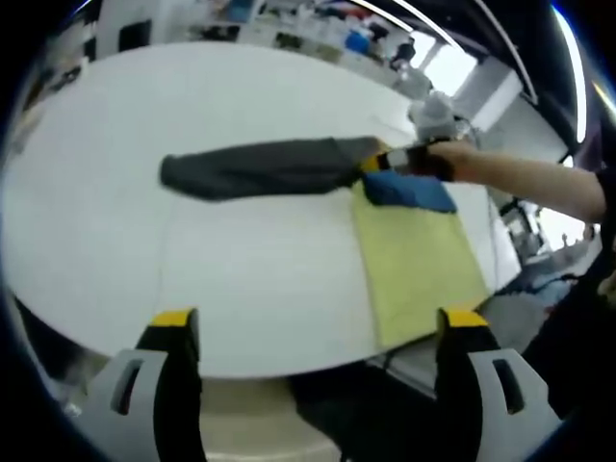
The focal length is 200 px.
Does the camera see the spot at (399, 121) from a shorter distance than the garment near (273, 166)?
Answer:
No
From where the camera stands, is the white round table near (242, 279) or the spot at (402, 162) closer?
Answer:
The white round table near (242, 279)
Which of the yellow template near (415, 265) or the spot at (211, 260) is the shorter distance from the camera?
Answer:
The spot at (211, 260)
Distance, the white round table near (242, 279) to the yellow template near (415, 265)?
Answer:
0.266 meters
In this image, which is closer: the spot at (246, 192) or the spot at (457, 102)?
Answer:
The spot at (246, 192)
Range to the spot at (337, 343)?
Answer:
0.206 meters
what is distance of the spot at (187, 179) to the camera
Answer:
0.229 meters
